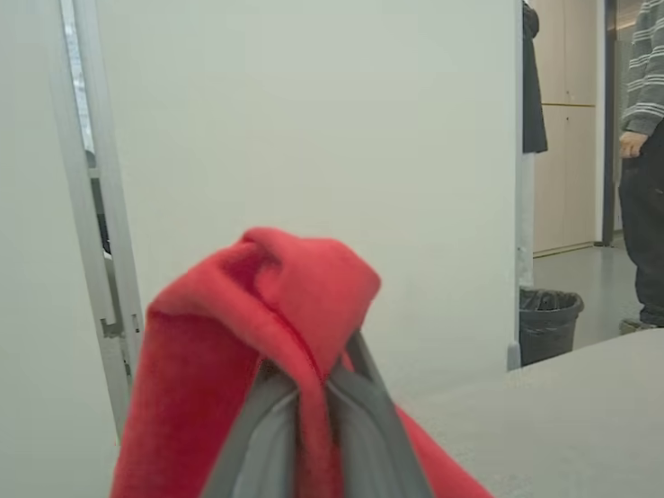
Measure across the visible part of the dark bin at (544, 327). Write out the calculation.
Real span: about 15.3 cm
Edge pixels: (519, 327), (574, 327)
Span in pixels = 574 - 519 = 55 px
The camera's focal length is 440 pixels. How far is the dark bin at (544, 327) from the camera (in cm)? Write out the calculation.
Distance from the camera = focal length * real span / span in pixels = 440 * 15.3 / 55 = 122.4 cm
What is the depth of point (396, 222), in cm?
99.5
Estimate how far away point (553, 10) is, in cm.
301.0
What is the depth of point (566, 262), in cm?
296.9
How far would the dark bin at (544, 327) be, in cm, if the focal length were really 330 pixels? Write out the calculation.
Distance from the camera = focal length * real span / span in pixels = 330 * 15.3 / 55 = 91.8 cm
